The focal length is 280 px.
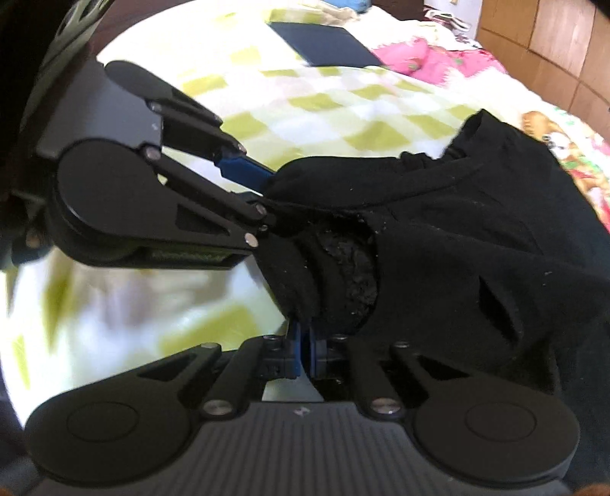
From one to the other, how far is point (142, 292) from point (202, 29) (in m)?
0.469

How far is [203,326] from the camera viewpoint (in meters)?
0.153

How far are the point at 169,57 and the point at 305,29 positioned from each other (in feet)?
0.917

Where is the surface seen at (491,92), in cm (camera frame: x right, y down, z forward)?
(46.3, -40.4, 49.5)

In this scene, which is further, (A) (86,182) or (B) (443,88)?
(B) (443,88)

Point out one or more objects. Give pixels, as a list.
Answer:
- pants (476, 229)

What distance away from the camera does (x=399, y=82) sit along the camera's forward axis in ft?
1.357

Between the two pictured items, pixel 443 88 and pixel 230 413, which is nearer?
pixel 230 413

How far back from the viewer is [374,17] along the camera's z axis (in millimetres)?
541

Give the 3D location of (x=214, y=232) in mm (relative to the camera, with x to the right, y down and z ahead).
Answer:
(-40, -11, 125)

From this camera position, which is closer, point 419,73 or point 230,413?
point 230,413

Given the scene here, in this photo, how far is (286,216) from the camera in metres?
0.162

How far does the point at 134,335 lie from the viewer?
145 millimetres

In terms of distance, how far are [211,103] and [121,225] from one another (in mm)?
270

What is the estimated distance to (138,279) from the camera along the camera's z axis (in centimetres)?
17.0

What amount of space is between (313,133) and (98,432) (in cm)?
28.9

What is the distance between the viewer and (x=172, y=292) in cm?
16.5

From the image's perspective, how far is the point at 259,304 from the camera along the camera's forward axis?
161 millimetres
